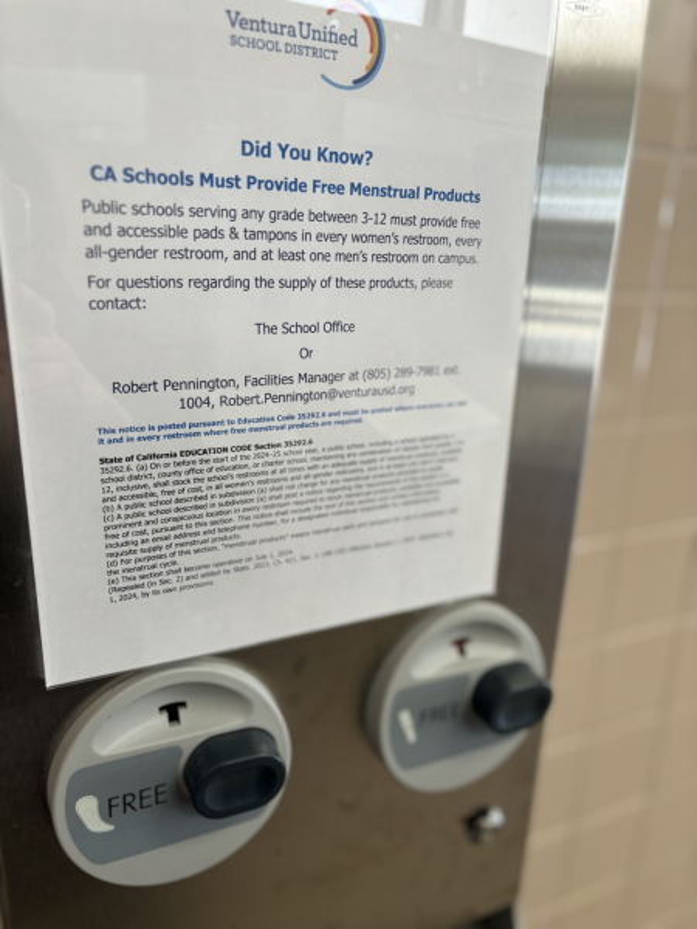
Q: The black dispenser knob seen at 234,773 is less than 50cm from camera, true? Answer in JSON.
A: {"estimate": true}
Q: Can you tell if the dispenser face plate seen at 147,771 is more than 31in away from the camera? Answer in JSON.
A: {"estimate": false}
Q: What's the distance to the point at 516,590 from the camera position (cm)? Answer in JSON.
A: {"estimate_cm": 42.3}
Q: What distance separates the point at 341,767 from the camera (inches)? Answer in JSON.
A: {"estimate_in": 15.6}
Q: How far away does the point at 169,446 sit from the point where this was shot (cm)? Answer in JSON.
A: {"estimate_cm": 31.9}
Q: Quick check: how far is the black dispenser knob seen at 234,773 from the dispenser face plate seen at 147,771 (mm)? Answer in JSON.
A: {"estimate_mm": 34}
